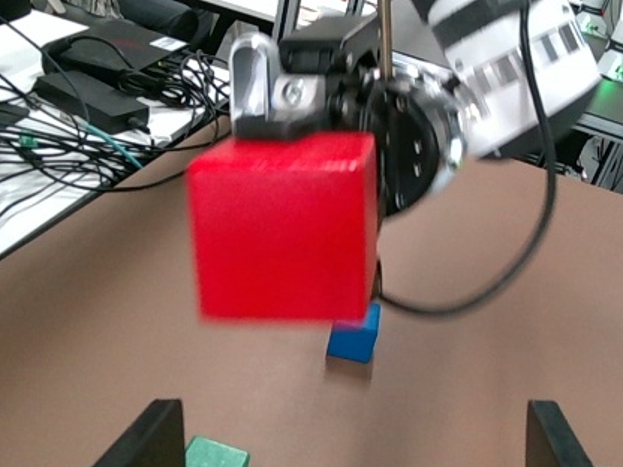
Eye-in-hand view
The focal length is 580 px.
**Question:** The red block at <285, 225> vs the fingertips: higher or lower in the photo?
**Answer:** higher

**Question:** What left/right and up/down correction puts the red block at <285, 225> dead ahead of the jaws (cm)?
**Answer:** 4 cm left, 4 cm up

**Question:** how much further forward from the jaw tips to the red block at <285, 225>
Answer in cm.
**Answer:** approx. 9 cm

